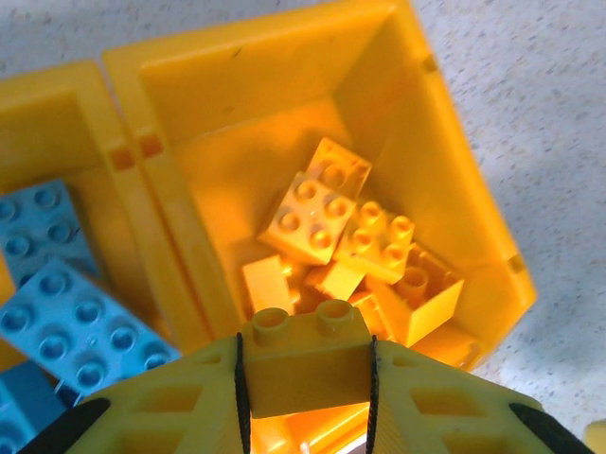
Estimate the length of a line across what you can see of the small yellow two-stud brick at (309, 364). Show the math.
True span ≈ 2.2 cm
Edge pixels: (302, 314), (316, 410)
Apparent span = sqrt((316 - 302)^2 + (410 - 314)^2) = 97 px
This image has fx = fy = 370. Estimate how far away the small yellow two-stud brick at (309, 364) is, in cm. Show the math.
Distance = focal length * true span / apparent span = 370 * 2.2 / 97 = 8.4 cm
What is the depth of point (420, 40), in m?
0.150
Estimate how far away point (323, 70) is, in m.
0.177
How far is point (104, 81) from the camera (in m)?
0.118
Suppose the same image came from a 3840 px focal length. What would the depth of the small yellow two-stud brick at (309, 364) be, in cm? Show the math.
Distance = focal length * true span / apparent span = 3840 * 2.2 / 97 = 87.1 cm
